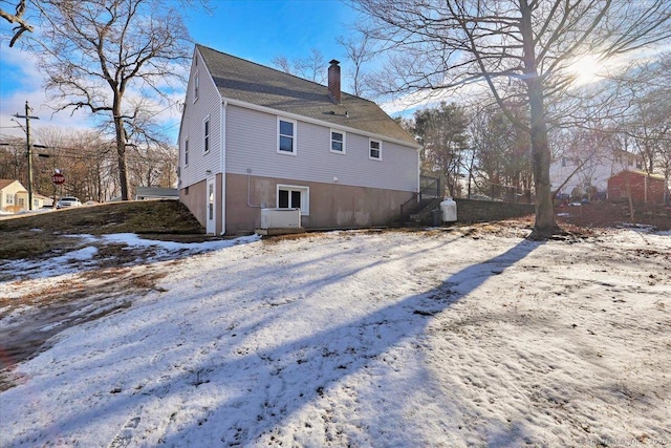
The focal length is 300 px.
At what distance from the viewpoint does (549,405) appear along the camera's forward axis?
188 cm

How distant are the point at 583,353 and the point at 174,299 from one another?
4563 mm

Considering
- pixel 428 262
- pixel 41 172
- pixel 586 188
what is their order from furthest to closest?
pixel 41 172 > pixel 586 188 > pixel 428 262

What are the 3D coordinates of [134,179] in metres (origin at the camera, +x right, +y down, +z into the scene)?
(-29.28, -6.42, 43.84)

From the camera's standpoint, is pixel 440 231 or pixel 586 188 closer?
pixel 440 231

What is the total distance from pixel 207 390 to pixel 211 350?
1.95ft

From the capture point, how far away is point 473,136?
26.4 metres

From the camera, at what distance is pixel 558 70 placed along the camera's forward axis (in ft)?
27.9

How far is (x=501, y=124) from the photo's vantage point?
16.0 meters

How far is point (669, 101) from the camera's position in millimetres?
7035

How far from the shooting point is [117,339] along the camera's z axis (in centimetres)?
303

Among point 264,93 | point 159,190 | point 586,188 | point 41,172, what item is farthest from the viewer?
point 41,172

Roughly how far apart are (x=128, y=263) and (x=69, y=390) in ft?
17.1

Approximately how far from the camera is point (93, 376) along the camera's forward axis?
7.85 ft

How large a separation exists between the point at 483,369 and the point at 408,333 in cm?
76

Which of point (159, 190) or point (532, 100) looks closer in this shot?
point (532, 100)

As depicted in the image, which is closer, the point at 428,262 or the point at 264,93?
the point at 428,262

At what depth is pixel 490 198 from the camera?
78.5ft

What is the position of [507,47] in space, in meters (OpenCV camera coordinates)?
(5.35, -5.46, 9.33)

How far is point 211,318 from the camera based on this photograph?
3434 millimetres

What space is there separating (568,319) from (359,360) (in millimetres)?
2329

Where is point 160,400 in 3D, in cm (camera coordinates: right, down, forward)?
(-119, 120, 205)

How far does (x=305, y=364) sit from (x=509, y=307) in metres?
2.51
